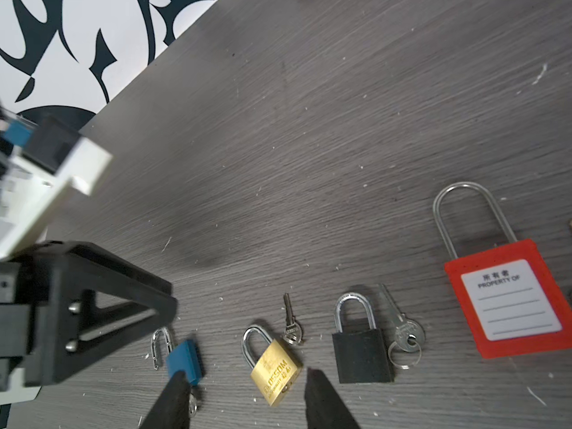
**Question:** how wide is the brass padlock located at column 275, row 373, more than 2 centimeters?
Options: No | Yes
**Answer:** Yes

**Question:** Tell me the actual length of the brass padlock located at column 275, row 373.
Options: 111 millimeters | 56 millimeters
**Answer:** 56 millimeters

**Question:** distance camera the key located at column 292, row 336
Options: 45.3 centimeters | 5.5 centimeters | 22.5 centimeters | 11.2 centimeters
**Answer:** 22.5 centimeters

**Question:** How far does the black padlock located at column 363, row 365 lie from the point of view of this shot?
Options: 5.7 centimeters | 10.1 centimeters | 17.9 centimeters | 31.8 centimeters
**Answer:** 17.9 centimeters

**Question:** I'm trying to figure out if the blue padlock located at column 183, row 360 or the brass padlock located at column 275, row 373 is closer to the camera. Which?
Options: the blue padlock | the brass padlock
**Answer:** the brass padlock

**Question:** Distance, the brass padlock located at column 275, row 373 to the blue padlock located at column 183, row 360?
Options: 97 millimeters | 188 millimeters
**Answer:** 97 millimeters

